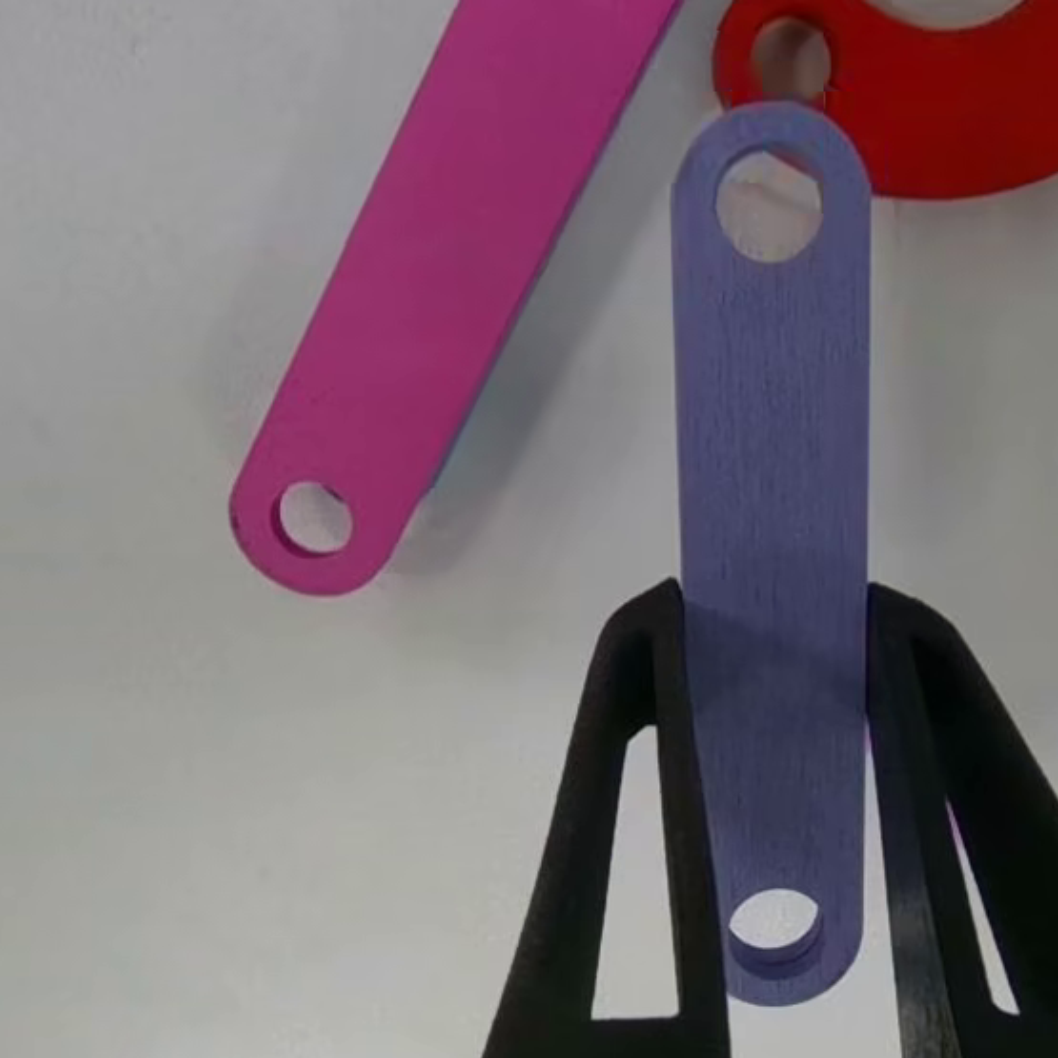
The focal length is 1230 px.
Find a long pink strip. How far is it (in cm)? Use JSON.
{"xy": [433, 288], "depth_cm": 13.9}
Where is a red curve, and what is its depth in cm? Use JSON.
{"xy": [986, 115], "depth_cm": 13.8}
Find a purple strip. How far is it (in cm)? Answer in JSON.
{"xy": [771, 437], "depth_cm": 11.6}
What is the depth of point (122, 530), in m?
0.160
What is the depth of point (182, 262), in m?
0.149
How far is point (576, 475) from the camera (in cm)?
15.8
